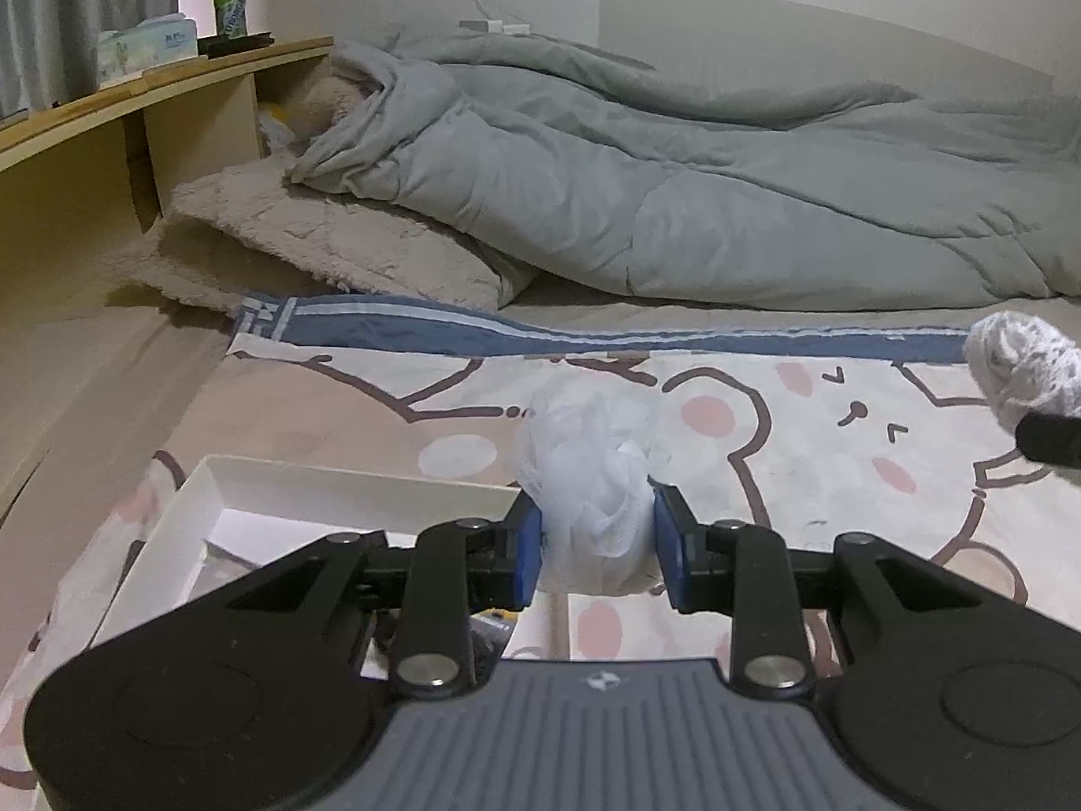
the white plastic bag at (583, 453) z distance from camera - 5.6 inches
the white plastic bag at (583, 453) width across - 1.2 inches
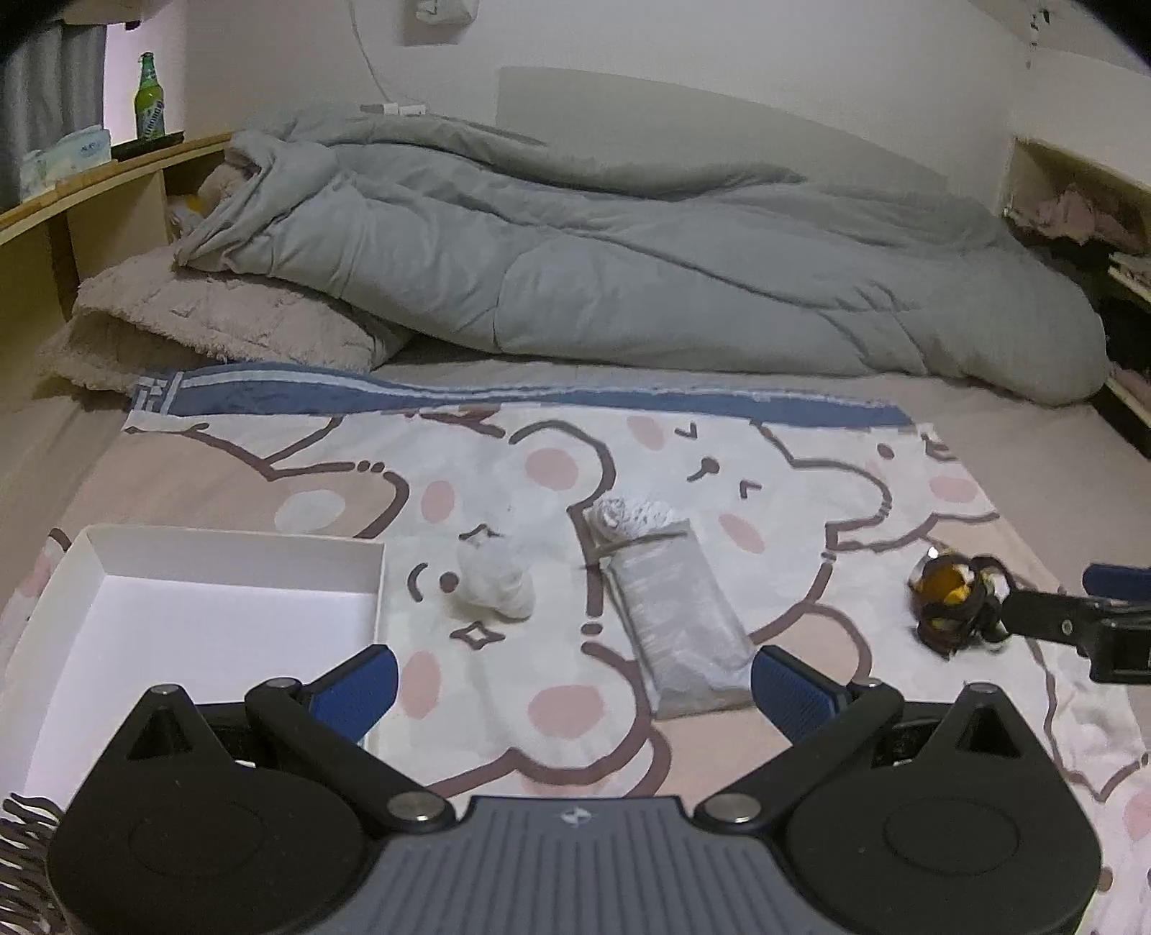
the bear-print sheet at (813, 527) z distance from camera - 18.2 inches
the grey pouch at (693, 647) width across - 2.8 inches
